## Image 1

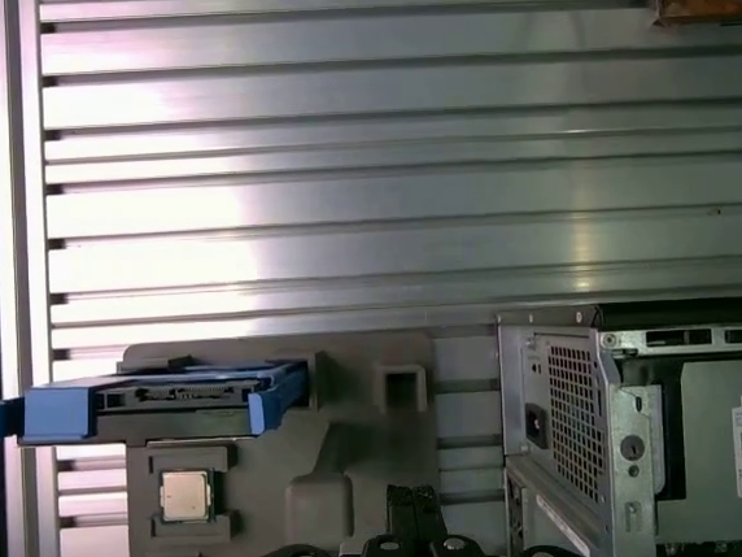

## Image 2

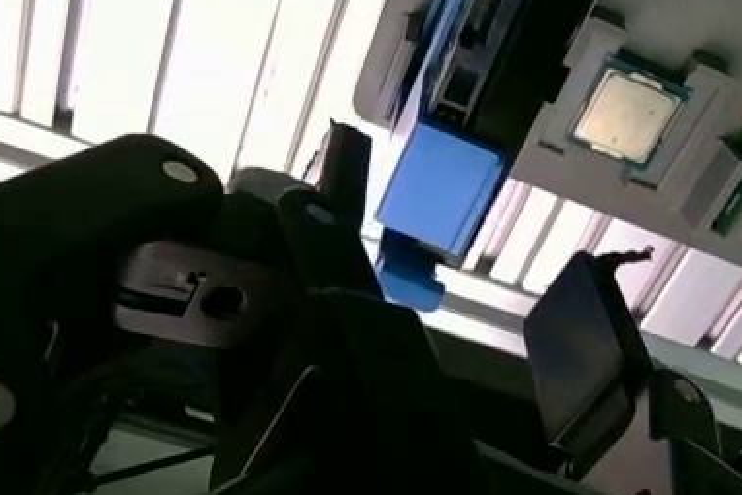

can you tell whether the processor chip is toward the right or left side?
right
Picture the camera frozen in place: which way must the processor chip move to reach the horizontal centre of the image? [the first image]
right
